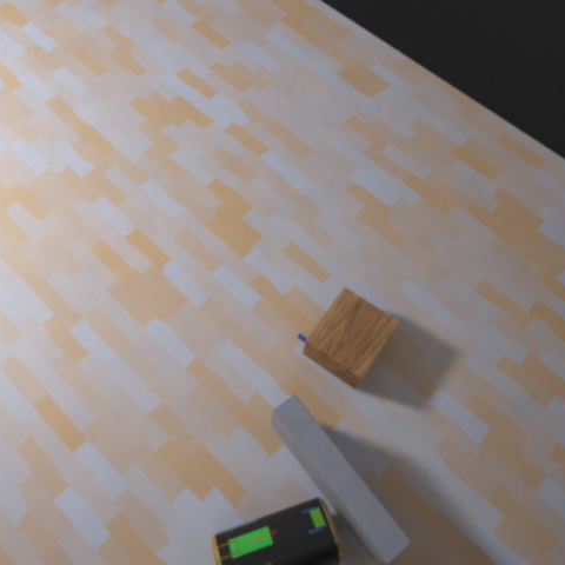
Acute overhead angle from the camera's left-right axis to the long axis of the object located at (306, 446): 52°
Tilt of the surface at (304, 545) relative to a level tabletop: 9°
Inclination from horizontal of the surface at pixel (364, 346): 0°
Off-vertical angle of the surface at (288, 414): 90°
